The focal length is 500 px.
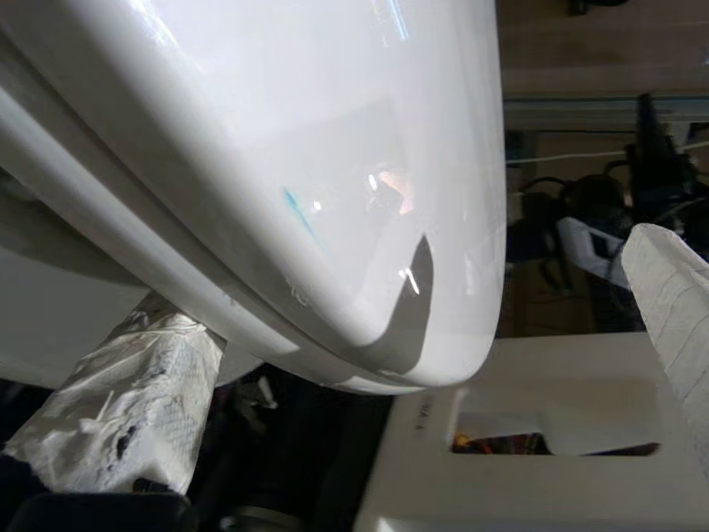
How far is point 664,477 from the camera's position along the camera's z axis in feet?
0.92

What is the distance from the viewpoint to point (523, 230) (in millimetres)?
606

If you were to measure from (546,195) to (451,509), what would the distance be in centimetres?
42.8

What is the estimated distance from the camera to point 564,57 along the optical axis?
153.0 cm

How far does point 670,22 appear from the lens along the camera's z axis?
1.38 m

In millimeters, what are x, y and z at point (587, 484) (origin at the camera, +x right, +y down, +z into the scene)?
(150, 140, 305)

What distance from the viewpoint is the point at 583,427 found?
361mm

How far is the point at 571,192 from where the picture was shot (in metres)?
0.60

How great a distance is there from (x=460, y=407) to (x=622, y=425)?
11.6 centimetres

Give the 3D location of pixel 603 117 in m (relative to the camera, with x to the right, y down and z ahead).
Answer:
(0.582, -0.346, 1.120)

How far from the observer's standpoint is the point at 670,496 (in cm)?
26.9

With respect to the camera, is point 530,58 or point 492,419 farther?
point 530,58

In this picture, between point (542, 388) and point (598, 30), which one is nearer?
point (542, 388)

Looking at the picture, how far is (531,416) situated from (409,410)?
3.86 inches

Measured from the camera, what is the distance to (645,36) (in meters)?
1.42

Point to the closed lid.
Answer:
[326,181]

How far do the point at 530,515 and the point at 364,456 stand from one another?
0.397 ft

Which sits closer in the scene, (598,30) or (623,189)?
(623,189)
